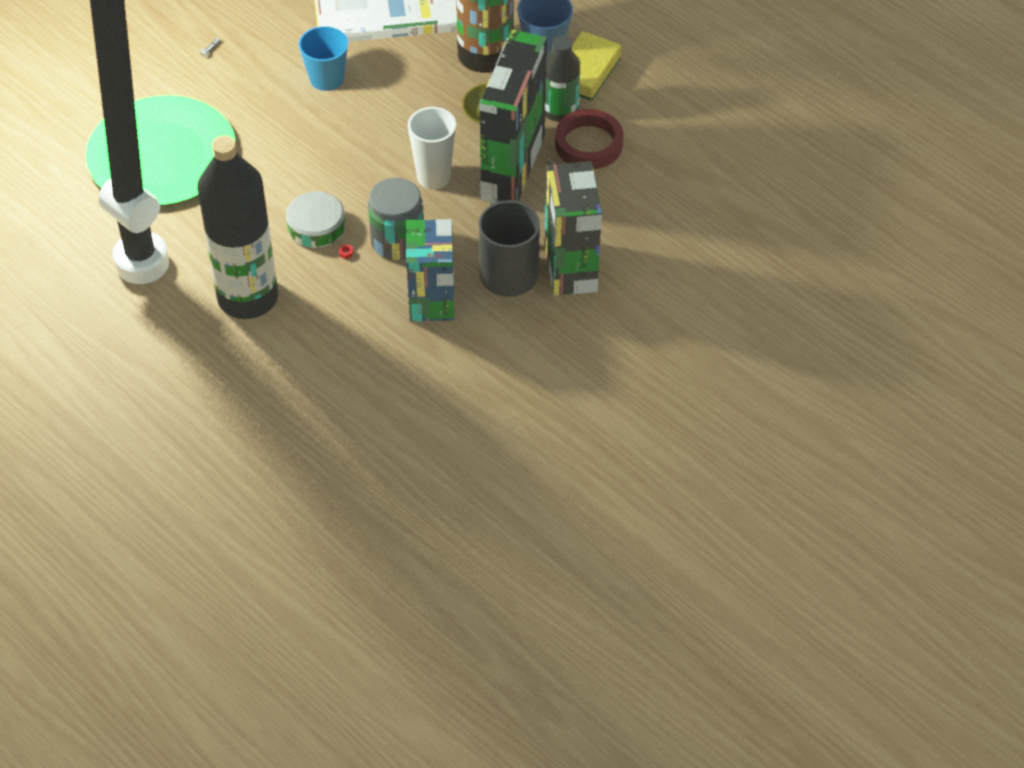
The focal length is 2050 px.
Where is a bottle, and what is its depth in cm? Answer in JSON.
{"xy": [237, 233], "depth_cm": 273.5}
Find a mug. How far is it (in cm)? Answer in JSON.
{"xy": [509, 248], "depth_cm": 282.3}
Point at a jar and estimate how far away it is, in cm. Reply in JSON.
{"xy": [393, 215], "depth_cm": 286.9}
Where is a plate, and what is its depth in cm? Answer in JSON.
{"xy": [166, 145], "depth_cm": 307.4}
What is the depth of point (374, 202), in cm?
288.1
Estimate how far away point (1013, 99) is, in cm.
314.3
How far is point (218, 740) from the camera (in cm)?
249.2
